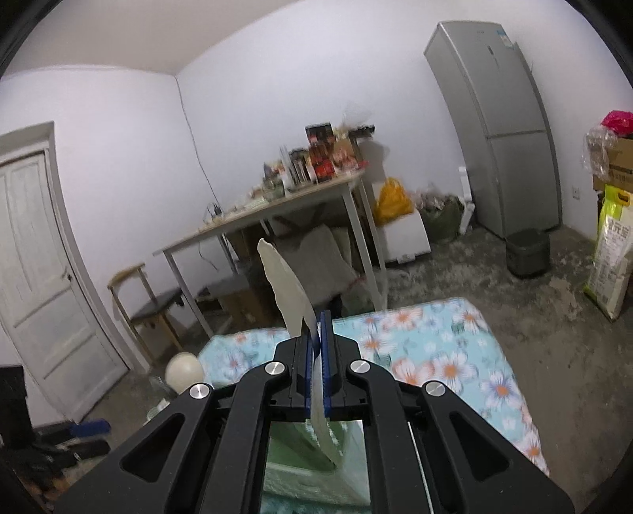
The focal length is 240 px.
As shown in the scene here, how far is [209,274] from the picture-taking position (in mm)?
2188

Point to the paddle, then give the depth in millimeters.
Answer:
[285,285], 115 millimeters

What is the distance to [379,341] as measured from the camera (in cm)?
33.9

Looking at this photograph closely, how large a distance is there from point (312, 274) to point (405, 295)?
58.7 cm

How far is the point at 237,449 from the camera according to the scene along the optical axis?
4.4 centimetres

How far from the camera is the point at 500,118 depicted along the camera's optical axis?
1.03m

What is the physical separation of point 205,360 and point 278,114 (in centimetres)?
220.2

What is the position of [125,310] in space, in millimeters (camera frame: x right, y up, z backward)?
(-1356, -351, -1345)

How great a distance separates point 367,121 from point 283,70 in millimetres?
967

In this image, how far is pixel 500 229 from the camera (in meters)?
1.39

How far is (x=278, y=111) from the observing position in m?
1.97

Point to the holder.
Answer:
[301, 447]

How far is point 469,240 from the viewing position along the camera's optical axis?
1637mm

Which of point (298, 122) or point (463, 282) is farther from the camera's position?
point (298, 122)

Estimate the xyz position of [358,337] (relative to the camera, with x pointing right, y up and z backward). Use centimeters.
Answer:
(7.0, -11.8, -36.5)

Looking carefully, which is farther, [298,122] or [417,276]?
[298,122]

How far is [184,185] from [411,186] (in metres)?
2.18

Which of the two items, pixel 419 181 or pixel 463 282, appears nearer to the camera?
pixel 463 282

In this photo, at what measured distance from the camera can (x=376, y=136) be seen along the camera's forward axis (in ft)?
6.09
